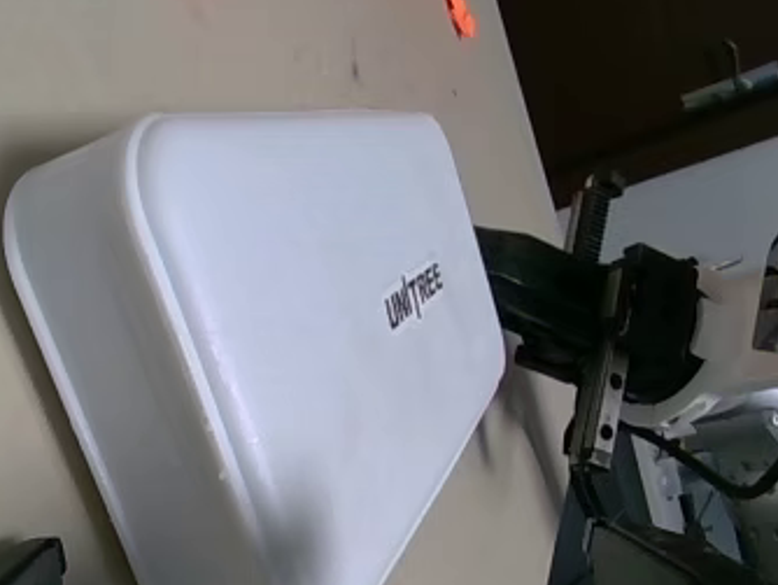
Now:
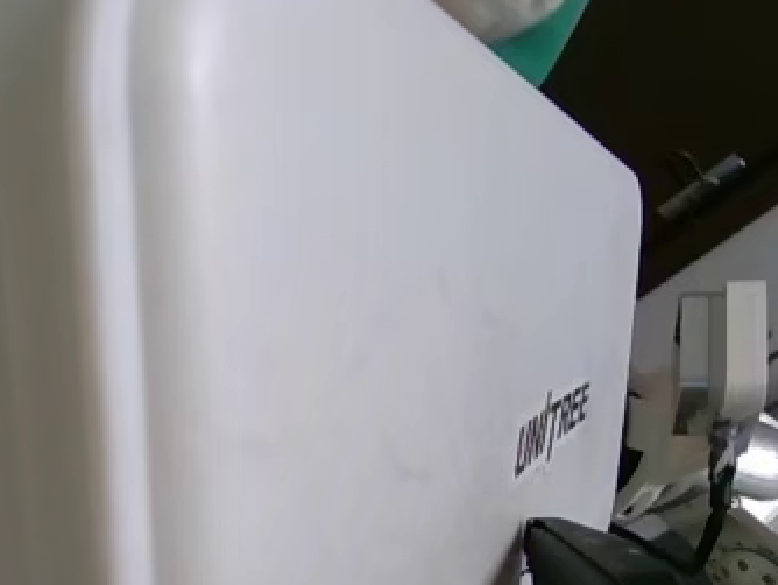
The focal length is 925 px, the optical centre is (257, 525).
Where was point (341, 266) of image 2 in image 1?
out of view
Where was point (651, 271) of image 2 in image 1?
[651, 161]
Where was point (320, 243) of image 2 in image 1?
out of view
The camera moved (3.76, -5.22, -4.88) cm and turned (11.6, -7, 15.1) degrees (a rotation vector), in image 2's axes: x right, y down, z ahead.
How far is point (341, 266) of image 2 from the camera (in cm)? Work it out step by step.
In image 1: out of view, so can't triangulate
Depth: about 7.7 cm
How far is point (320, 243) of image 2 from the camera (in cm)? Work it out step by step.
In image 1: out of view, so can't triangulate
Depth: about 7.3 cm
